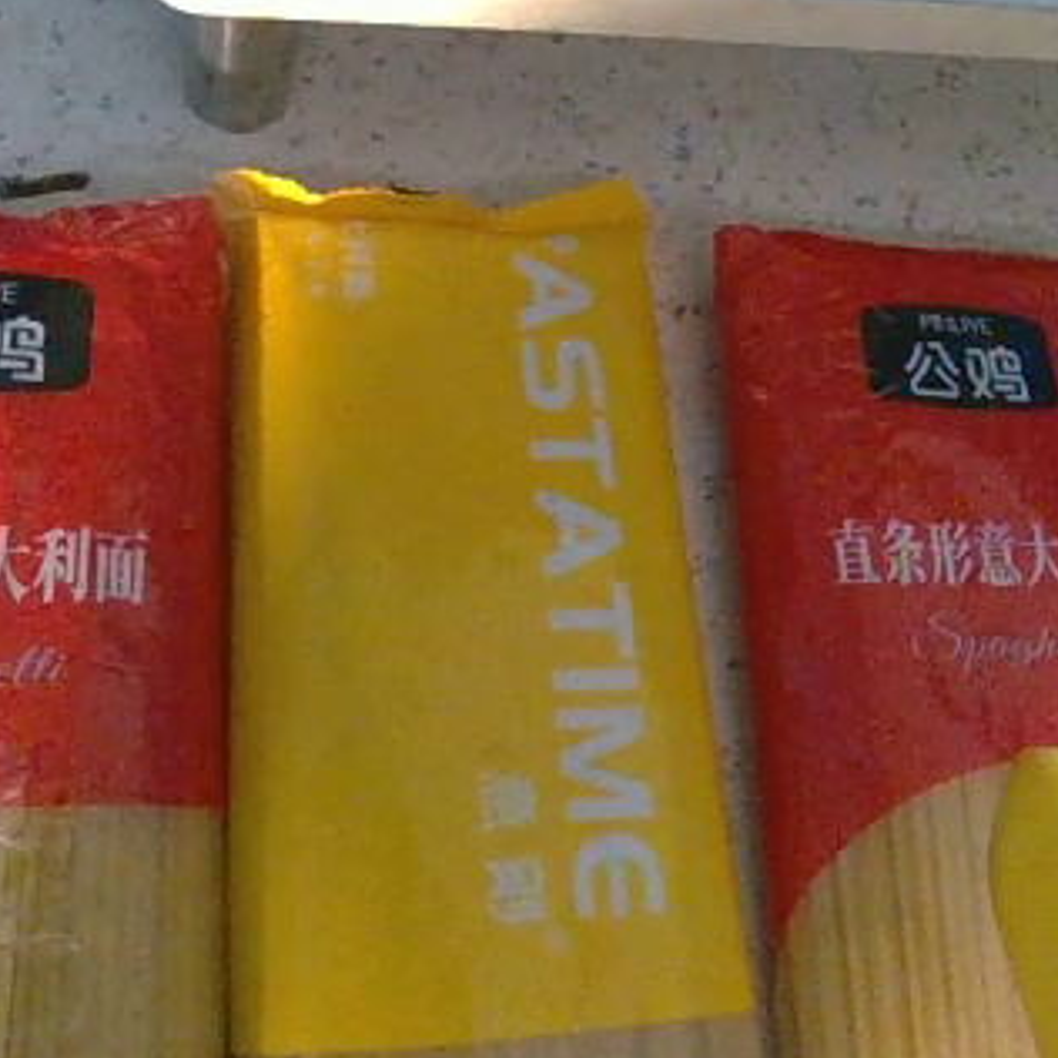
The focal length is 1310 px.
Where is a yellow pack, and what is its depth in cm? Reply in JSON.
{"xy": [480, 842], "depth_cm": 20.2}
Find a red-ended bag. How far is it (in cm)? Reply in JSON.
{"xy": [959, 611], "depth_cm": 22.9}
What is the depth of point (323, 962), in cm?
19.4
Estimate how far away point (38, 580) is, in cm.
20.0
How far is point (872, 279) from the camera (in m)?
0.255
